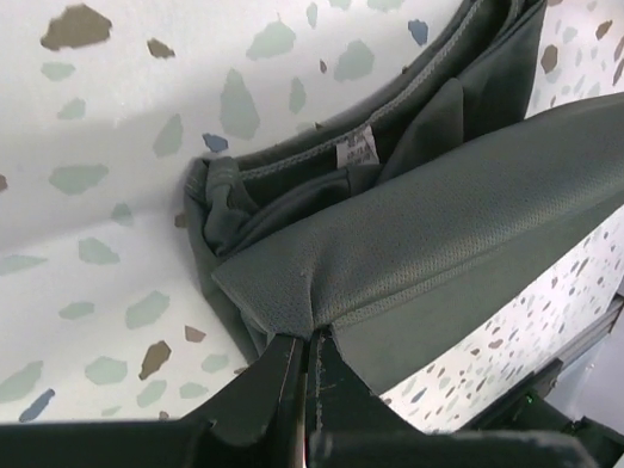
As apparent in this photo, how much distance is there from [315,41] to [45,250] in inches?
4.86

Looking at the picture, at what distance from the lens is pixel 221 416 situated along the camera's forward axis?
0.244ft

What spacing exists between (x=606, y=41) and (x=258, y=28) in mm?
280

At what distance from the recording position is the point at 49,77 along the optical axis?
137mm

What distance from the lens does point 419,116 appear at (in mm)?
219

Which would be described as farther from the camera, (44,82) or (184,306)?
(184,306)

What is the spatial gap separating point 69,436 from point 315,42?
6.91 inches

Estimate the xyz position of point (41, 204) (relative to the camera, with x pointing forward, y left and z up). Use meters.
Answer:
(0.151, 0.086, 0.009)

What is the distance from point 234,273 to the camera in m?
0.142

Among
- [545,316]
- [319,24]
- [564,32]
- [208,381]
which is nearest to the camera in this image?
[319,24]

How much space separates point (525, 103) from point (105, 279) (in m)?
0.229

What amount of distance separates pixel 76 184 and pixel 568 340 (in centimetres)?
68.6

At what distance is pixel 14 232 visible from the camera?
0.493ft

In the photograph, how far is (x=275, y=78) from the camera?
0.590 feet

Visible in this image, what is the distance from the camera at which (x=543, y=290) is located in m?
0.480

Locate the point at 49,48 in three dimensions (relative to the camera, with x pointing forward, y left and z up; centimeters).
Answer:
(13.4, 7.3, 5.2)

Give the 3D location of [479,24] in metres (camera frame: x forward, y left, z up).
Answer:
(0.225, -0.082, 0.102)

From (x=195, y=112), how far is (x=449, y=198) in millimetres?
93

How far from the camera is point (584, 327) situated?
26.10 inches

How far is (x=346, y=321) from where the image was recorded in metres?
0.134

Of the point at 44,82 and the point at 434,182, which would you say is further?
the point at 434,182

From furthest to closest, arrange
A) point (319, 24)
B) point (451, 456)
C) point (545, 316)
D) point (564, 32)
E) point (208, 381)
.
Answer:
point (545, 316), point (564, 32), point (208, 381), point (319, 24), point (451, 456)

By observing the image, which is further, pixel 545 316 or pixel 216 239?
pixel 545 316
